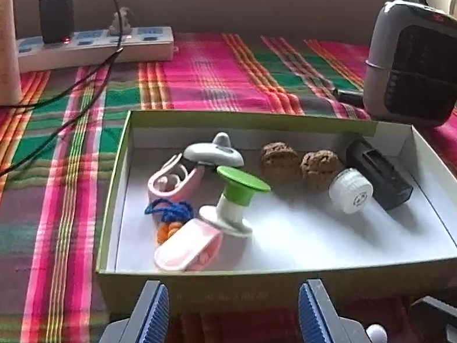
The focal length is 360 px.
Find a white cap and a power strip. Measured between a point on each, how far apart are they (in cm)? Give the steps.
White cap: pixel (351, 191), depth ≈ 22.7 cm
Power strip: pixel (96, 43), depth ≈ 39.2 cm
Gap across the image ≈ 30.8 cm
Depth gap = 39.2 - 22.7 = 16.5 cm
Distance = sqrt(gap across the image^2 + depth gap^2) = sqrt(30.8^2 + 16.5^2) = 34.9 cm
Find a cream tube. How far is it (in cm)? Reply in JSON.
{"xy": [0, 34], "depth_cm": 26.5}
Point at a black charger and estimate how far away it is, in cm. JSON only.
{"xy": [379, 173], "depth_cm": 25.3}
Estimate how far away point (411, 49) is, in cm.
30.2
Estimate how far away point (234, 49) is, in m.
0.478
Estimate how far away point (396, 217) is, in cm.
24.7
